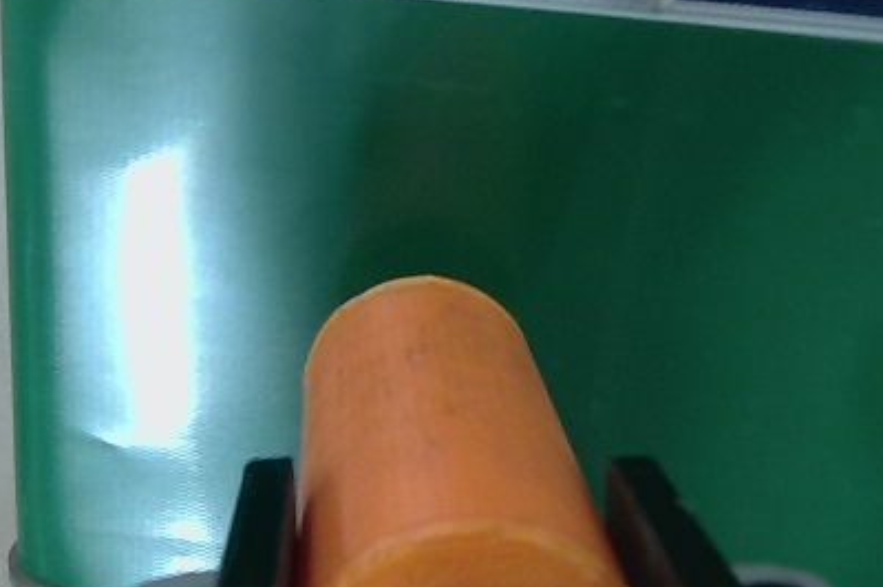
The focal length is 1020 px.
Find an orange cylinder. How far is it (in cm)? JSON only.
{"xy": [455, 546], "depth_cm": 12.9}
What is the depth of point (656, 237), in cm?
19.2
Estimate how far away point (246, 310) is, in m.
0.204
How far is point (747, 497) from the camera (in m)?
0.205
